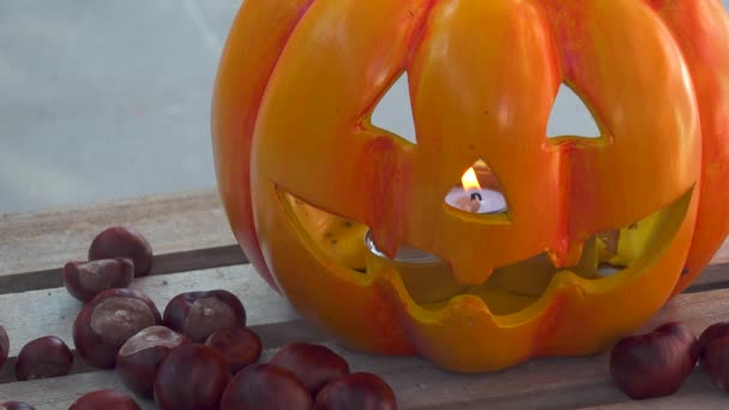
Physically, the brown chestnut seen at (112, 324) is about 3.4cm in length.
The depth at the brown chestnut seen at (112, 324) is 65.9cm.
The distance from the camera to the lit candle seen at (475, 197) is 69.4cm.
